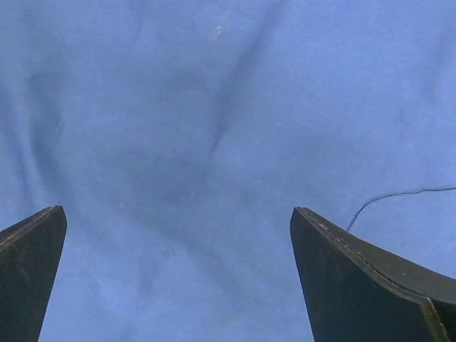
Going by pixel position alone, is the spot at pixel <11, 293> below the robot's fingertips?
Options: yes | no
yes
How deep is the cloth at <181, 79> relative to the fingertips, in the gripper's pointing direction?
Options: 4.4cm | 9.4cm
9.4cm
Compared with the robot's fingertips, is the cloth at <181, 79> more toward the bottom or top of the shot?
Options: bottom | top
top
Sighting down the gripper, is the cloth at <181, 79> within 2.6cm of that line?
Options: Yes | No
Yes
